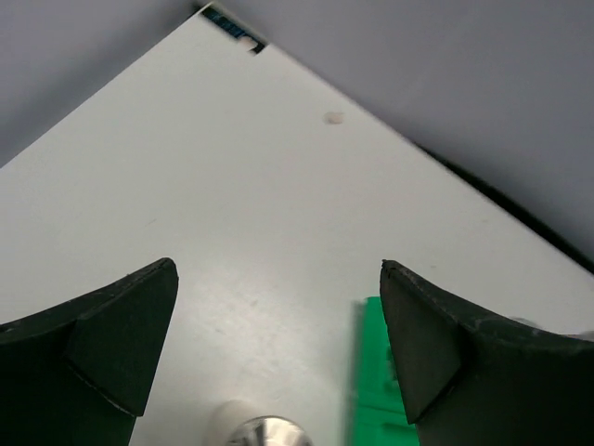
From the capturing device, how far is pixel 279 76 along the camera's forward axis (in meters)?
0.563

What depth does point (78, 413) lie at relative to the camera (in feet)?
0.267

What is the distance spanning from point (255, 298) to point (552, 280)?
475mm

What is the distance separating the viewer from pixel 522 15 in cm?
40.7

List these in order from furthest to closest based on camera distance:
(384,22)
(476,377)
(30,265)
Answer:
(384,22)
(30,265)
(476,377)

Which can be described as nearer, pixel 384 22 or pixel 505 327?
pixel 505 327

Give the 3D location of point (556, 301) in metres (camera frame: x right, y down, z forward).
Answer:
(0.411, 0.116, 0.555)

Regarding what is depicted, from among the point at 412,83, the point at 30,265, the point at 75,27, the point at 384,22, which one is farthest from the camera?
the point at 412,83

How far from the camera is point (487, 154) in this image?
1.894 ft

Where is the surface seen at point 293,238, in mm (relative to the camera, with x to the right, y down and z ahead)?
(5, 15, 474)

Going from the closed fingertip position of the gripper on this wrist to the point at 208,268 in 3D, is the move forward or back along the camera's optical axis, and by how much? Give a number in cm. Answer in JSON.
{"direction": "forward", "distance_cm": 28.1}

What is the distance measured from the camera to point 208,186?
1.534ft

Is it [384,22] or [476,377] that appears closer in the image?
[476,377]

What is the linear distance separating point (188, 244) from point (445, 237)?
36.7 cm

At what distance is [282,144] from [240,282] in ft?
0.684

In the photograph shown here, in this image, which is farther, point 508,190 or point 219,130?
point 508,190

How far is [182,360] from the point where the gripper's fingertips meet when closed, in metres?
0.292

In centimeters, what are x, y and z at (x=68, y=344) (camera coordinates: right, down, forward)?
(-4.8, 2.5, 7.7)

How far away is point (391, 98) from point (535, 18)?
203 mm

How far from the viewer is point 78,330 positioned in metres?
0.081

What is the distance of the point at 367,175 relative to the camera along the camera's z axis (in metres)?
0.542

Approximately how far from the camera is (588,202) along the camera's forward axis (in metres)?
0.551

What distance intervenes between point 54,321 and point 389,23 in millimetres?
526

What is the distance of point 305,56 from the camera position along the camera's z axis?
57.3cm

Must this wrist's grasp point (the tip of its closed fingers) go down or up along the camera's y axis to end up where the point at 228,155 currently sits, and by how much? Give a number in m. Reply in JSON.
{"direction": "up", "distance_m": 0.112}

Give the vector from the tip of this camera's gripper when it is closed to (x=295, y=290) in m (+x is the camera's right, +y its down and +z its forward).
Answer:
(0.012, 0.062, 0.301)

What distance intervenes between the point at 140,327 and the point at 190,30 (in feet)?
1.826
